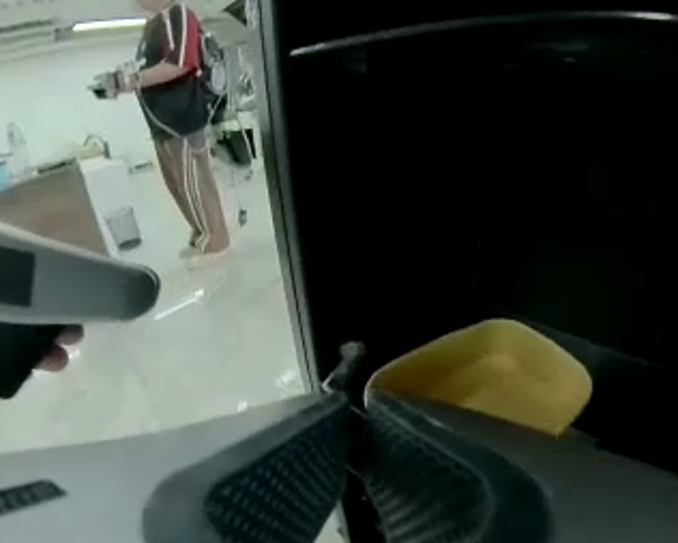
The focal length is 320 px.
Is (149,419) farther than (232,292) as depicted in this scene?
No

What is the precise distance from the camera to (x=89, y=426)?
0.910 metres

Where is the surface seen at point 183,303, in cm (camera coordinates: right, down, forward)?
(-72.9, 16.1, 146.4)

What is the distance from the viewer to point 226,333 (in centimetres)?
126.6

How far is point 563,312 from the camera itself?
0.367 meters

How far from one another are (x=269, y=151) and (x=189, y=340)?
4.010 feet

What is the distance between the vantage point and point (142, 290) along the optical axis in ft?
0.413

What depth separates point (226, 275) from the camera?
1.653 metres

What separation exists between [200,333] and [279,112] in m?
1.253

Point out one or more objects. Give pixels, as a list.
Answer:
- black fridge [629, 95]
- yellow container [490, 370]

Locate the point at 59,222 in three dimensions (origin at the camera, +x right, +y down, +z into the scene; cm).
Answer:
(-106.4, -15.8, 101.8)

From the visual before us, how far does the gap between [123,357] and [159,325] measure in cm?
21.1

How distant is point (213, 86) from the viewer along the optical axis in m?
1.379

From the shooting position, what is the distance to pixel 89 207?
107.5cm

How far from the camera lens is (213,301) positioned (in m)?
1.461

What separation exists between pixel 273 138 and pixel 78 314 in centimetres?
16.3
